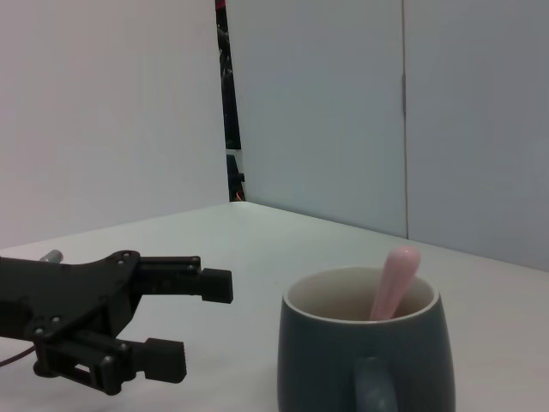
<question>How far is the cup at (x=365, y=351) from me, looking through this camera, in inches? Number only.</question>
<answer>9.1</answer>
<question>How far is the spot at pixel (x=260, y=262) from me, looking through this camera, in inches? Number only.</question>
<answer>23.4</answer>
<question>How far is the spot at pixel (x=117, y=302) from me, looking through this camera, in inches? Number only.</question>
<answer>10.6</answer>
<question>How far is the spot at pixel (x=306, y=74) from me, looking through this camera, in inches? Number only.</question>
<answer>29.3</answer>
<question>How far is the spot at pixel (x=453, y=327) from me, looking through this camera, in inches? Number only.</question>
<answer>16.0</answer>
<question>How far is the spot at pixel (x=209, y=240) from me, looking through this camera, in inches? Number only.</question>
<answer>27.5</answer>
